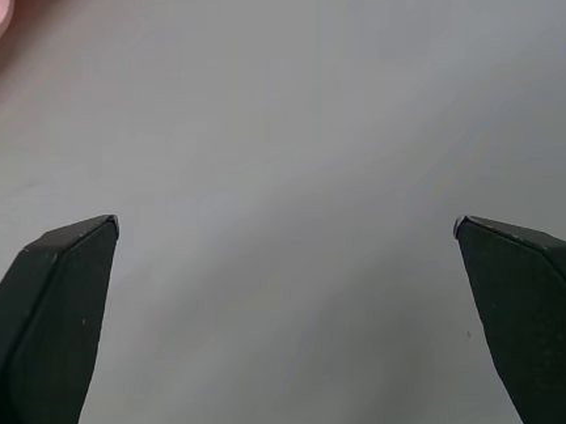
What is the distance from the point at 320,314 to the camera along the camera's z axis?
0.474 ft

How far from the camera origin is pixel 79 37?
183 mm

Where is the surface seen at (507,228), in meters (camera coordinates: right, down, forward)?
(0.040, 0.003, 0.096)

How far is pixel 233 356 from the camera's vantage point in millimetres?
140

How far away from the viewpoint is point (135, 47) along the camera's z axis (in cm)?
18.2

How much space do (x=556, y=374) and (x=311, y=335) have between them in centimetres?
7.3

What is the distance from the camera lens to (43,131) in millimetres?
171

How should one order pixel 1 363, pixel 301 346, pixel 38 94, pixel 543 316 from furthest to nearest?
pixel 38 94 > pixel 301 346 > pixel 543 316 > pixel 1 363

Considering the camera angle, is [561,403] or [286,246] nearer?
[561,403]

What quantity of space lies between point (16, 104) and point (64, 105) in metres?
0.018

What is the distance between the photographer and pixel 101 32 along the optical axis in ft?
0.604

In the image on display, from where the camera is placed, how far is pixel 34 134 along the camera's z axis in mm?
171

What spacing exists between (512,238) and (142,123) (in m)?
0.124

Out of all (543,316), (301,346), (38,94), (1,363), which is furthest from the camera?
(38,94)

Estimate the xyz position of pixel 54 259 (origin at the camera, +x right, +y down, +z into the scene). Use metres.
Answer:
(-0.033, 0.007, 0.072)

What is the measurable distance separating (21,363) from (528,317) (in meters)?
0.074

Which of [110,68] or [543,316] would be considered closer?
[543,316]

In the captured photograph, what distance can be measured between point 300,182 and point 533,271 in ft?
0.297

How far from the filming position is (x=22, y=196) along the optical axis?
0.534 feet

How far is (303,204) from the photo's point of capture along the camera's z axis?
0.529 ft

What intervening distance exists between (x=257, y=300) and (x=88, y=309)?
0.071 m

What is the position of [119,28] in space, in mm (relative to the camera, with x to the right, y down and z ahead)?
(-60, -68, 184)

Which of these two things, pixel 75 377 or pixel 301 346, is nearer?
pixel 75 377
